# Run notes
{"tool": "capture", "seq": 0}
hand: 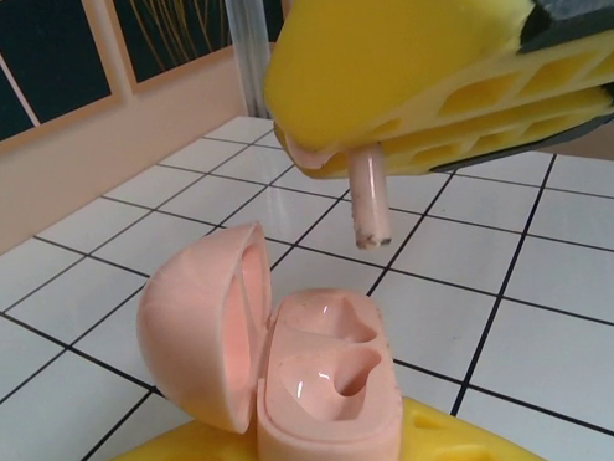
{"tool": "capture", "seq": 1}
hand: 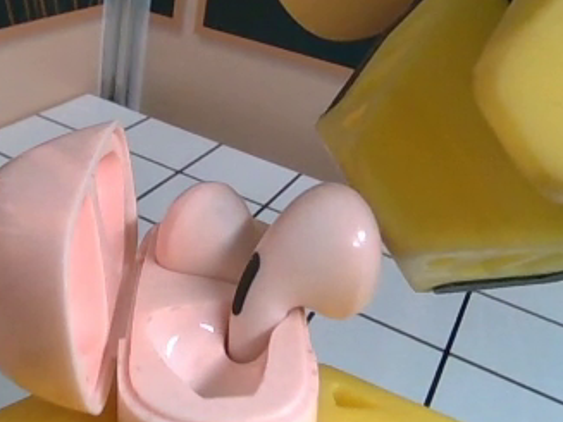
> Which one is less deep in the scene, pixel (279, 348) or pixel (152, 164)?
pixel (279, 348)
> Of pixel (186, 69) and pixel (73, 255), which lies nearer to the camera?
pixel (73, 255)
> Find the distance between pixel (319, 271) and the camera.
76 mm
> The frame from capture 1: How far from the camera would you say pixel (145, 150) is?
733 mm
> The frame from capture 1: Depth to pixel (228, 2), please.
783 mm
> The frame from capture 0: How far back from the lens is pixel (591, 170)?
558 mm
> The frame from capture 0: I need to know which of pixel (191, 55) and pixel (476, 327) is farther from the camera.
pixel (191, 55)
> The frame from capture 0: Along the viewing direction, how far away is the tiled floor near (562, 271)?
418 mm
